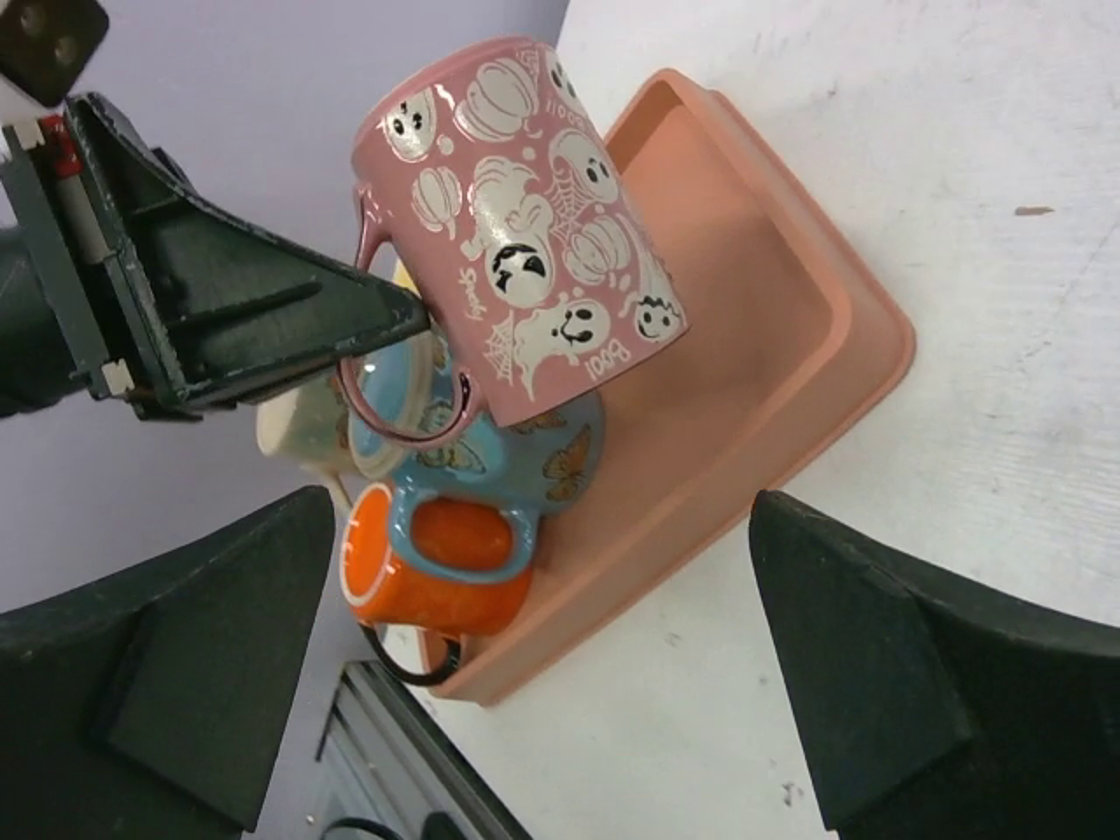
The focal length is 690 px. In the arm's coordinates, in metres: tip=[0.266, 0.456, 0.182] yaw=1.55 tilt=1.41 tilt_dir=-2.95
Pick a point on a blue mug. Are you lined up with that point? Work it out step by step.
Blue mug: pixel (531, 468)
Going straight down, the gripper lands at: (931, 595)
Offset right in the picture ≈ -0.159 m
Offset up in the picture ≈ 0.082 m
Picture right, in the arm's axes = (cos(yaw), sin(yaw)) = (cos(1.55), sin(1.55)) = (0.021, 1.000)
Picture up, in the arm's axes = (-sin(yaw), cos(yaw)) = (-1.000, 0.021)
Move = offset right × picture right + offset up × picture up = -0.159 × (0.021, 1.000) + 0.082 × (-1.000, 0.021) = (-0.085, -0.157) m
Target = tip + move = (0.266, 0.456) + (-0.085, -0.157) = (0.181, 0.299) m
Length of the move = √((-0.085)² + (-0.157)²) = 0.179 m
Lined up (within 0.02 m)? 0.179 ≥ 0.02, so no
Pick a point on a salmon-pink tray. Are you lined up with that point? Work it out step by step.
Salmon-pink tray: pixel (798, 342)
Going straight down, the gripper lands at: (931, 595)
Offset right in the picture ≈ -0.023 m
Offset up in the picture ≈ 0.110 m
Picture right, in the arm's axes = (cos(yaw), sin(yaw)) = (cos(1.55), sin(1.55)) = (0.021, 1.000)
Picture up, in the arm's axes = (-sin(yaw), cos(yaw)) = (-1.000, 0.021)
Move = offset right × picture right + offset up × picture up = -0.023 × (0.021, 1.000) + 0.110 × (-1.000, 0.021) = (-0.110, -0.021) m
Target = tip + move = (0.266, 0.456) + (-0.110, -0.021) = (0.156, 0.435) m
Length of the move = √((-0.110)² + (-0.021)²) = 0.112 m
Lined up (within 0.02 m)? 0.112 ≥ 0.02, so no
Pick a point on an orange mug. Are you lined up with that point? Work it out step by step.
Orange mug: pixel (464, 534)
Going straight down, the gripper lands at: (931, 595)
Offset right in the picture ≈ -0.194 m
Offset up in the picture ≈ 0.051 m
Picture right, in the arm's axes = (cos(yaw), sin(yaw)) = (cos(1.55), sin(1.55)) = (0.021, 1.000)
Picture up, in the arm's axes = (-sin(yaw), cos(yaw)) = (-1.000, 0.021)
Move = offset right × picture right + offset up × picture up = -0.194 × (0.021, 1.000) + 0.051 × (-1.000, 0.021) = (-0.055, -0.193) m
Target = tip + move = (0.266, 0.456) + (-0.055, -0.193) = (0.211, 0.263) m
Length of the move = √((-0.055)² + (-0.193)²) = 0.201 m
Lined up (within 0.02 m)? 0.201 ≥ 0.02, so no
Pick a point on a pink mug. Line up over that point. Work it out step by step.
Pink mug: pixel (487, 175)
Going straight down, the gripper lands at: (931, 595)
Offset right in the picture ≈ -0.031 m
Offset up in the picture ≈ 0.118 m
Picture right, in the arm's axes = (cos(yaw), sin(yaw)) = (cos(1.55), sin(1.55)) = (0.021, 1.000)
Picture up, in the arm's axes = (-sin(yaw), cos(yaw)) = (-1.000, 0.021)
Move = offset right × picture right + offset up × picture up = -0.031 × (0.021, 1.000) + 0.118 × (-1.000, 0.021) = (-0.119, -0.029) m
Target = tip + move = (0.266, 0.456) + (-0.119, -0.029) = (0.147, 0.427) m
Length of the move = √((-0.119)² + (-0.029)²) = 0.122 m
Already lined up (within 0.02 m)? 0.122 ≥ 0.02, so no
